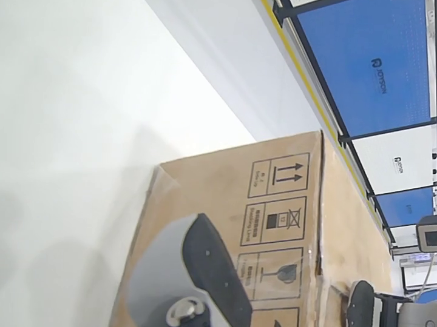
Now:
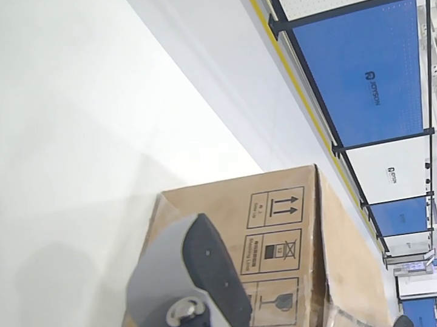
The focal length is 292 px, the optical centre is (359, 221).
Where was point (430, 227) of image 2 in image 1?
hidden
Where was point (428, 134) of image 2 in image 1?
[436, 123]
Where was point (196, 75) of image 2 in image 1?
[200, 62]
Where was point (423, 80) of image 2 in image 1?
[430, 68]
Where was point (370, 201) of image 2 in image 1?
[376, 191]
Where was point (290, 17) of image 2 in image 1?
[295, 3]
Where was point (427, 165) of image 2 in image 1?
[434, 155]
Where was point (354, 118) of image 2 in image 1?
[360, 107]
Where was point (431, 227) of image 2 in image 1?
out of view
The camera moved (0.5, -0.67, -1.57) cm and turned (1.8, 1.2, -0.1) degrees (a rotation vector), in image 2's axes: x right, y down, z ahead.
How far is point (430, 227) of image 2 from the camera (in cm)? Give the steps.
Same point in image 1: hidden, so can't triangulate
Depth: about 500.8 cm
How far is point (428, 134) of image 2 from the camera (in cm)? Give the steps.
Same point in image 1: (436, 123)
Lens distortion: small
Without the rotation = (436, 123) rotated by (-1.8, -1.2, 0.1) degrees = (429, 134)
Shift in x = 429 - 428 = 1 px, too small to triangulate
Depth: about 314.8 cm
